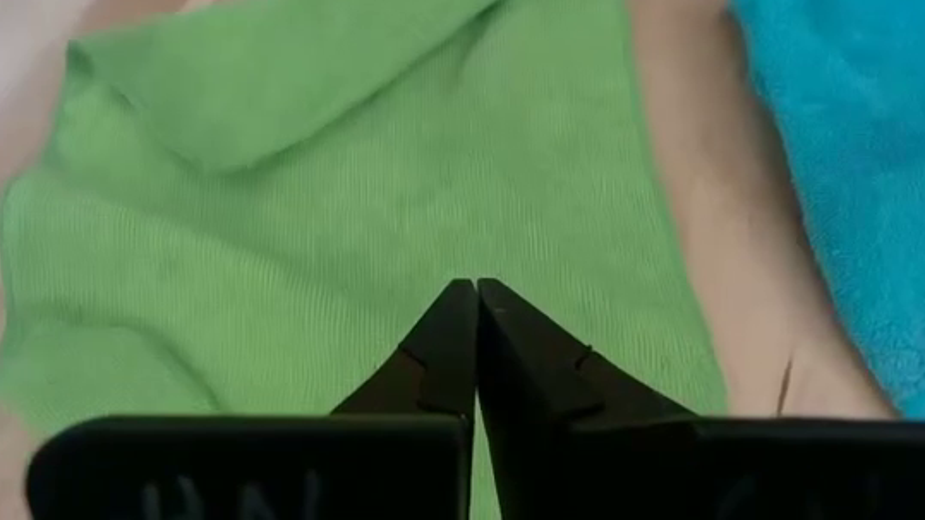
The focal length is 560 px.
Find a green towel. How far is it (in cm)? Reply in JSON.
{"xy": [340, 141], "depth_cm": 25.6}
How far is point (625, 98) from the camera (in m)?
0.278
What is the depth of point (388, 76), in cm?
27.2
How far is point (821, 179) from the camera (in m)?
0.238
